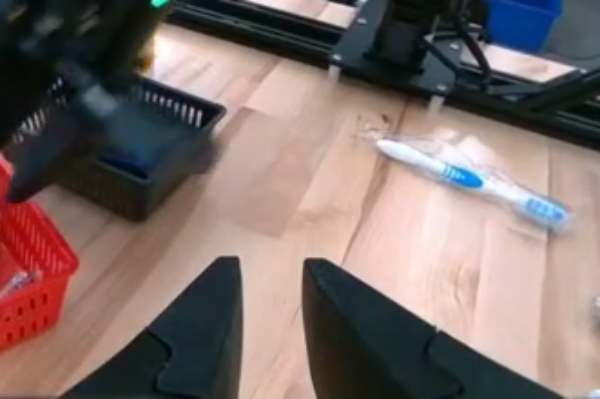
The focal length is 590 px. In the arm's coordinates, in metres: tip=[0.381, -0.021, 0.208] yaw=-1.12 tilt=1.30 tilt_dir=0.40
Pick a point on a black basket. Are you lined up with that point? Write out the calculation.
Black basket: pixel (129, 191)
Going straight down, the gripper lands: below the picture
Gap right in the picture: about -0.048 m
Gap up in the picture: about 0.243 m
Picture right, in the arm's axes = (cos(yaw), sin(yaw)) = (cos(-1.12), sin(-1.12)) = (0.436, -0.900)
Picture up, in the arm's axes = (-sin(yaw), cos(yaw)) = (0.900, 0.436)
Move = gap right * picture right + gap up * picture up = -0.048 * (0.436, -0.900) + 0.243 * (0.900, 0.436) = (0.198, 0.149) m
Target = tip + move = (0.381, -0.021) + (0.198, 0.149) = (0.579, 0.128) m
Length of the move = sqrt(0.198^2 + 0.149^2) = 0.248 m
Lined up (within 0.02 m)? 0.248 >= 0.02, so no
